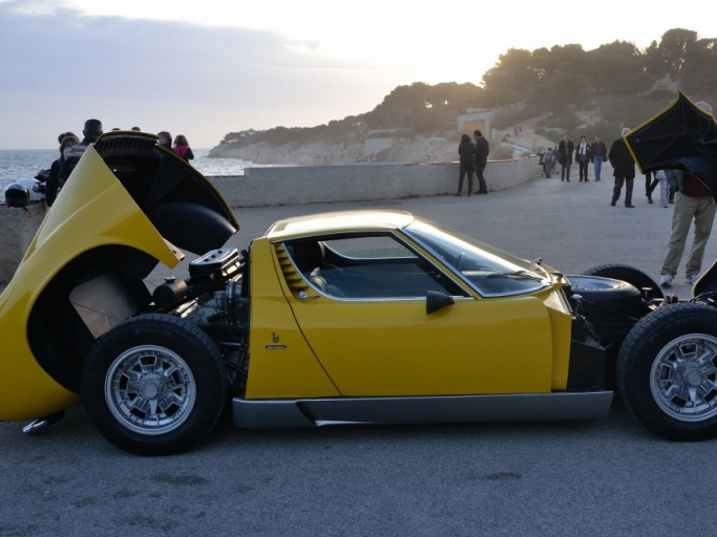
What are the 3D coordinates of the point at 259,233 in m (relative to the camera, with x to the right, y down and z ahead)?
(-1.68, -0.61, 13.03)

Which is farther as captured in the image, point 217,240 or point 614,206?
point 614,206

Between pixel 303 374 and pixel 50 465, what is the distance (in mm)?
1496

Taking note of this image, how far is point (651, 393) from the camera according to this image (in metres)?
4.12

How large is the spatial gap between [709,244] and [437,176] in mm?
10003

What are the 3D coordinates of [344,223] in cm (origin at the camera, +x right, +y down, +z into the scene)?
(-8, -28, 471)

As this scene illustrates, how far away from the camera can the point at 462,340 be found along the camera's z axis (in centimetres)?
417

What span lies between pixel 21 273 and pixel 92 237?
468mm

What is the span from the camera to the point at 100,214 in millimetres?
4765

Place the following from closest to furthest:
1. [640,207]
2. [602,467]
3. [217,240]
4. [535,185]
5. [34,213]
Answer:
[602,467] < [217,240] < [34,213] < [640,207] < [535,185]

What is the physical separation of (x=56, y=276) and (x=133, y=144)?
4.38 ft

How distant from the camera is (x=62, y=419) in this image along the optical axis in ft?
16.6

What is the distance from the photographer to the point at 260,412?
4348mm

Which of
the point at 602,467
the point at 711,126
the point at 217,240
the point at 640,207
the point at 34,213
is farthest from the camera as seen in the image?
the point at 640,207

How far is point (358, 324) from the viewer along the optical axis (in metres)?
4.23

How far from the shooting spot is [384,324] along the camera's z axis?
422 centimetres

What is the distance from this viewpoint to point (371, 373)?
425cm

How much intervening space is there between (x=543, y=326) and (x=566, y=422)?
2.60ft

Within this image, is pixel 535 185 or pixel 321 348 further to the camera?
pixel 535 185

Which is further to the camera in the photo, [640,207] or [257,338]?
[640,207]

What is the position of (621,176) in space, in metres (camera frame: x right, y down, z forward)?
(6.20, -2.16, 17.17)

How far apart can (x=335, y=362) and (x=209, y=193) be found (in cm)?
248

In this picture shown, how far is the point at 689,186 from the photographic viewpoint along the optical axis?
7726 millimetres
